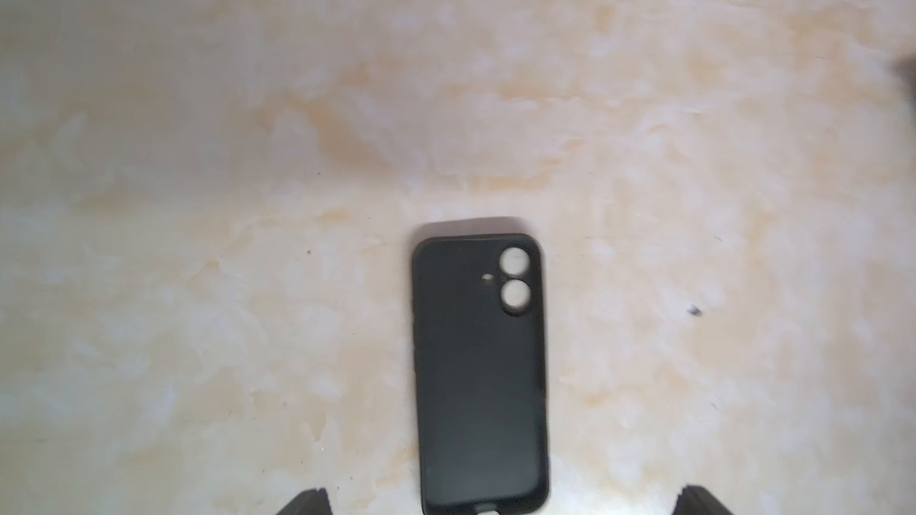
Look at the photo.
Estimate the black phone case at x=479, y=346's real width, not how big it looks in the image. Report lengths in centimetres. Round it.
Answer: Approx. 8 centimetres.
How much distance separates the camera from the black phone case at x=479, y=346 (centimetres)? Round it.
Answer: Approx. 23 centimetres.
